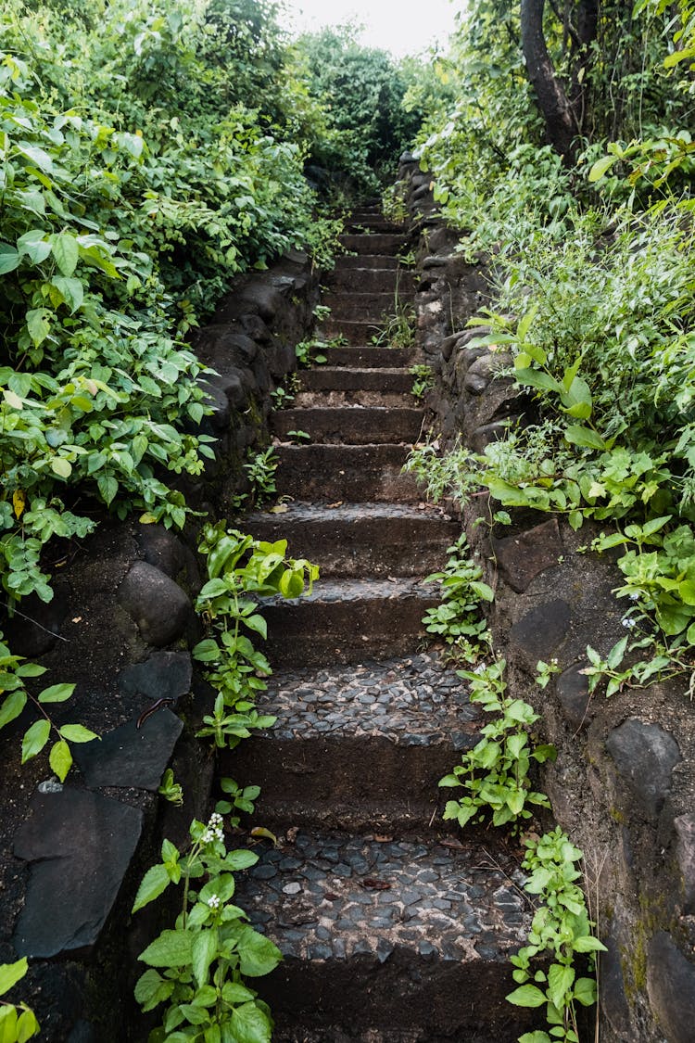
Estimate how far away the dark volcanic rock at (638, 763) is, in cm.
135.6
